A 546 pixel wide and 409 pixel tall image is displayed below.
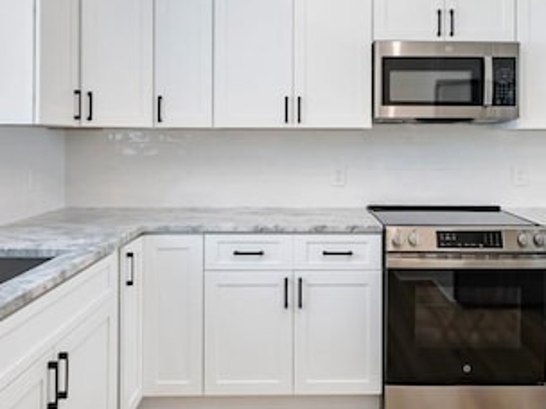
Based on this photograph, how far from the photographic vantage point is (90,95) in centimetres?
265

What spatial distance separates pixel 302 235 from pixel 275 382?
70 cm

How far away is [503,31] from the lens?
2.72 meters

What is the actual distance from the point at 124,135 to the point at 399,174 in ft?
5.26

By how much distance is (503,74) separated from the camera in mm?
2659

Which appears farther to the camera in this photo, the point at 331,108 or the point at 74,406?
the point at 331,108

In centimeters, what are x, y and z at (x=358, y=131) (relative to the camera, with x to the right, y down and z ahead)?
(50, -43, 312)

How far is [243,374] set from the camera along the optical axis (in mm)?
2696

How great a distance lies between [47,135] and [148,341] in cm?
122

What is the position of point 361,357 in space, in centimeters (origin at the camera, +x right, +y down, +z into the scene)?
(43, 70, 267)

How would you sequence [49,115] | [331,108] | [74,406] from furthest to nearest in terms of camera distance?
1. [331,108]
2. [49,115]
3. [74,406]

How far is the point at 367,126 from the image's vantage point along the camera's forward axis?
111 inches

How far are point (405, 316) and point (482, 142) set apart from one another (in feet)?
3.89

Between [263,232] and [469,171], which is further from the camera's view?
[469,171]

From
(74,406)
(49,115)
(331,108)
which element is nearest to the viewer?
(74,406)

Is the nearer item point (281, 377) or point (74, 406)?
point (74, 406)

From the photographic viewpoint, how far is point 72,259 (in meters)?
1.92

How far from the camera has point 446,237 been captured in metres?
2.50

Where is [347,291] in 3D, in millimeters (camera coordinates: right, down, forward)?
(358, 396, 2635)

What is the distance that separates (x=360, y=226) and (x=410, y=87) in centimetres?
77

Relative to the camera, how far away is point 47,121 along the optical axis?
2330 millimetres

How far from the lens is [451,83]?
2686mm

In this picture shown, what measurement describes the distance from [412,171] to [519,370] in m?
1.15
